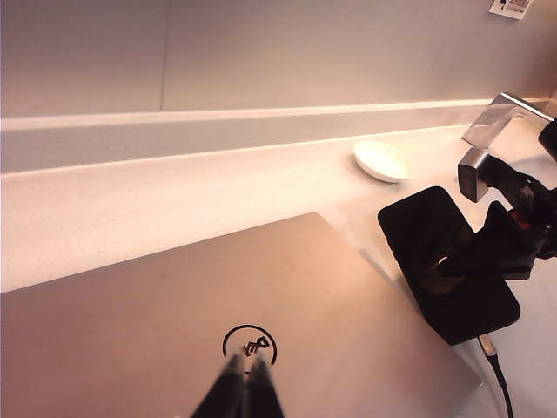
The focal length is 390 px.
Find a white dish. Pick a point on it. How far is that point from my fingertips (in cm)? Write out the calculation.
Where the fingertips would meet: pixel (247, 368), depth ≈ 9.5 cm
White dish: pixel (383, 161), depth ≈ 63.5 cm
Forward = object depth − fingertip depth = 63.5 − 9.5 = 54.0 cm
Right of the fingertips ≈ 16.6 cm
Down from the fingertips ≈ -11.6 cm
Straight-line distance = √(forward² + right² + down²) = √(54.0² + 16.6² + (-11.6)²) = 57.7 cm
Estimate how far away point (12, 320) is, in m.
0.26
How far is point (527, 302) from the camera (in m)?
0.46
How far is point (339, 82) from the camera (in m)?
0.61
